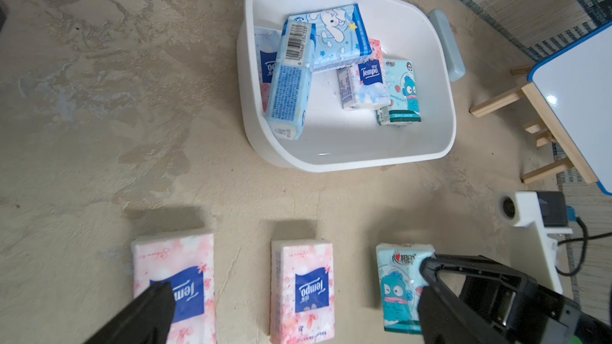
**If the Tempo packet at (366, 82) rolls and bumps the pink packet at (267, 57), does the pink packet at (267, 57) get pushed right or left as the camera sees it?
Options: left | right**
left

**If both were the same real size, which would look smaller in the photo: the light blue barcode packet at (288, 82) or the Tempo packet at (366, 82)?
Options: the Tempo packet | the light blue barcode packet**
the Tempo packet

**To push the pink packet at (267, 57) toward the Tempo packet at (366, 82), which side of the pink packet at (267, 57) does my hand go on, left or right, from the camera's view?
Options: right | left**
left

